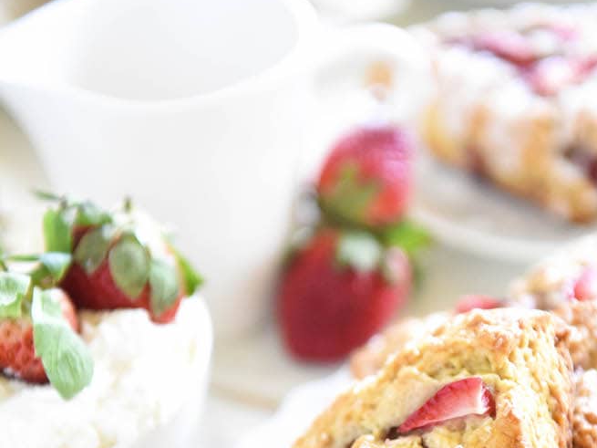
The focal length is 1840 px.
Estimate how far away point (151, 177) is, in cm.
51.8
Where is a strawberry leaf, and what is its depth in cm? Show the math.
Location: (59, 347)
Endpoints: (36, 289), (77, 392)
Size in the image = √((77 − 36)² + (392 − 289)²) = 111 px
True size ≈ 2.6 cm
Distance = focal length × true size / size in the image = 1840 × 2.6 / 111 = 43.1 cm
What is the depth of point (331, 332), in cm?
55.2
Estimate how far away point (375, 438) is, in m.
0.414
